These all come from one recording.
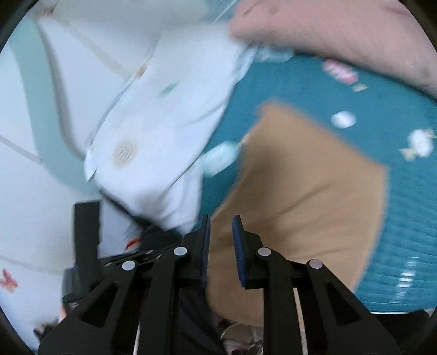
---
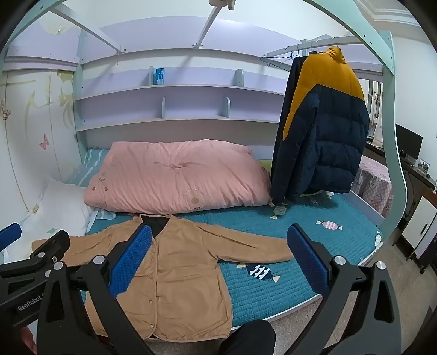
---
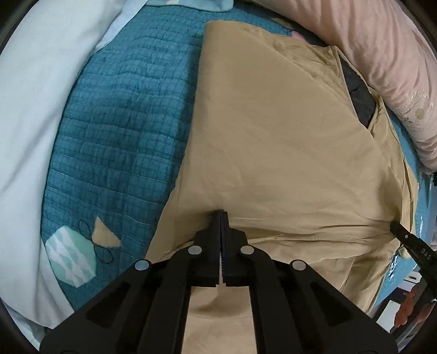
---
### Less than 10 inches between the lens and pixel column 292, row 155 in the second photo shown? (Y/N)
N.

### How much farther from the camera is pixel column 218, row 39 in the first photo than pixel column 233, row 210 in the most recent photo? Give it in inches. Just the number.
8.6

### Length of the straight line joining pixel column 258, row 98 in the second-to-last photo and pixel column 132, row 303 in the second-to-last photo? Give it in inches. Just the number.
56.7

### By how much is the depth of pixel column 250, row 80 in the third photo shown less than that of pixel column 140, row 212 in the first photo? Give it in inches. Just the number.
8.9

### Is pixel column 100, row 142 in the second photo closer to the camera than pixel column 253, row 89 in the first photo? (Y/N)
N.

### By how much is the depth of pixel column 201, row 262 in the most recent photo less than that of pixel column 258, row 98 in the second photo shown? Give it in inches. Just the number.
44.5

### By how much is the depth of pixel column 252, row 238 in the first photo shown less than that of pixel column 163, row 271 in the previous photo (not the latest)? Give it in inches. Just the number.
15.8

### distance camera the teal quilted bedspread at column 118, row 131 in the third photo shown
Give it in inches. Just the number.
4.7

